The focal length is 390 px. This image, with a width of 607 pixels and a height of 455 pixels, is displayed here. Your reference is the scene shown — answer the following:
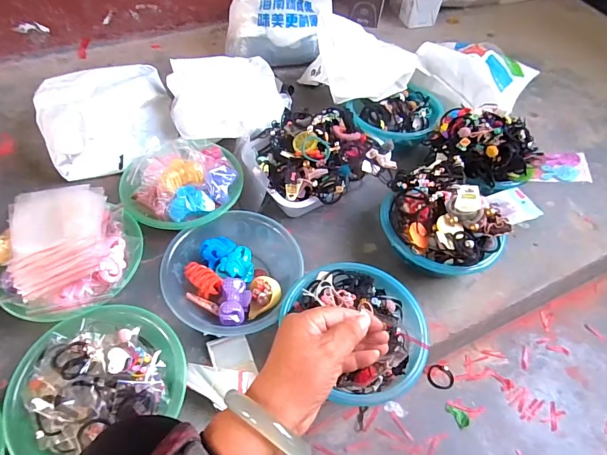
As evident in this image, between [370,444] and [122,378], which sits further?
[370,444]

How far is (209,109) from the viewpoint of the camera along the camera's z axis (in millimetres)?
916

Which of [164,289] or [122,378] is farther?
[164,289]

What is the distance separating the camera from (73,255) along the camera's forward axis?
0.564 m

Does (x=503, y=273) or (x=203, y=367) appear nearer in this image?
(x=203, y=367)

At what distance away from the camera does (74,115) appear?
0.740m

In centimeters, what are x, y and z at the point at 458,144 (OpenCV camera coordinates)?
(31.4, -17.0, 81.8)

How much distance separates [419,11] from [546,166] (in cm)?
79.0

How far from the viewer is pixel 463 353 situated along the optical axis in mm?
876

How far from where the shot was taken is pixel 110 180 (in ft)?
2.793

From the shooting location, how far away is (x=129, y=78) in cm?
93.8

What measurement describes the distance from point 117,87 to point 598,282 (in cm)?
126.5

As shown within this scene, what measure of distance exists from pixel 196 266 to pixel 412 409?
1.684 feet

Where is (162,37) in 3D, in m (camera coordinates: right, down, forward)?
(-0.461, -0.621, 1.259)

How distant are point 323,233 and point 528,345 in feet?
1.739

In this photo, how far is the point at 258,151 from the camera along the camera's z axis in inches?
33.27

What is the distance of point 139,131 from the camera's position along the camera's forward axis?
90.5cm

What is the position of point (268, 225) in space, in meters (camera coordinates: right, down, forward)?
(-0.066, -0.003, 0.720)

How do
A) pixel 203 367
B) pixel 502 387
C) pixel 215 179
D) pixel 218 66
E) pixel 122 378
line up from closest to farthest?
pixel 122 378
pixel 203 367
pixel 215 179
pixel 502 387
pixel 218 66

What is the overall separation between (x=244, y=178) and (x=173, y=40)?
701 millimetres

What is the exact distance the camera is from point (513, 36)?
1373 millimetres

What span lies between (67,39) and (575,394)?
158.2cm

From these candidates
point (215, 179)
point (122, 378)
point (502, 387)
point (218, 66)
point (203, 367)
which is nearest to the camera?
point (122, 378)
